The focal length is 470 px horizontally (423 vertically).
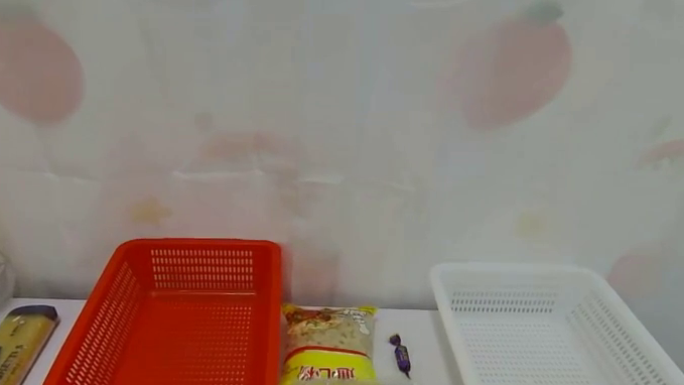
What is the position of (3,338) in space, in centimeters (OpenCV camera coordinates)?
(-50.9, 24.1, 65.0)

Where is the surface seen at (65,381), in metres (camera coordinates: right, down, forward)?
(-0.332, 0.250, 0.518)

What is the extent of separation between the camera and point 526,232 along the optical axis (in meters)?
0.77

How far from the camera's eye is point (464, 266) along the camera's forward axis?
2.479 ft

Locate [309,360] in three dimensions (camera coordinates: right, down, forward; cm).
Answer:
(-4.5, 26.1, 63.7)

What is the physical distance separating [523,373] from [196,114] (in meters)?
0.64

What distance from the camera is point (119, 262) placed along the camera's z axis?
71.9 centimetres

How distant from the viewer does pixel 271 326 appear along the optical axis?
617mm

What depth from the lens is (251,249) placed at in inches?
31.29

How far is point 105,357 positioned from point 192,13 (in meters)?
0.52

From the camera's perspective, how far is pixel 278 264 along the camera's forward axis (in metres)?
0.75

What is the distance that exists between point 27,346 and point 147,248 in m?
0.24

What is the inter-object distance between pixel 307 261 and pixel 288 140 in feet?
0.81

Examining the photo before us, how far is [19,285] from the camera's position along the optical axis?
81.0 cm

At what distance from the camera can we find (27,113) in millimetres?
663

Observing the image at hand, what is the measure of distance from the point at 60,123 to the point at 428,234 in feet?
1.91

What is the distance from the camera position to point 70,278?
801 millimetres

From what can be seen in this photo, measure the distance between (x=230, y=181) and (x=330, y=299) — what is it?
314 mm
